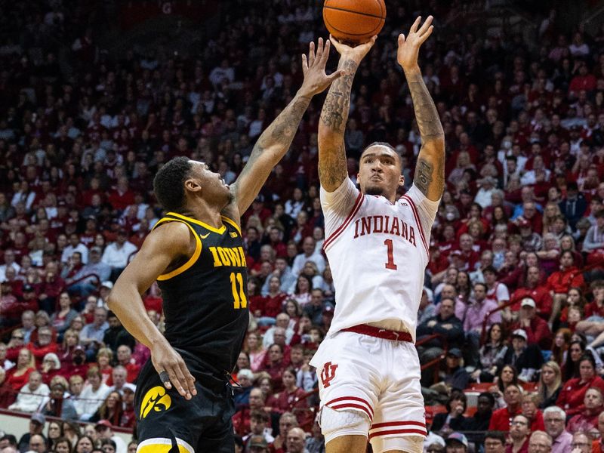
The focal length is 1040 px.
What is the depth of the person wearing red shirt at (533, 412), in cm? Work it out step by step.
Opposite edges: (528, 393), (535, 430)
True size ≈ 39.5 cm
Apparent size = √((535 - 528)² + (430 - 393)²) = 38 px
Depth = focal length × true size / apparent size = 1040 × 39.5 / 38 = 1081.1 cm
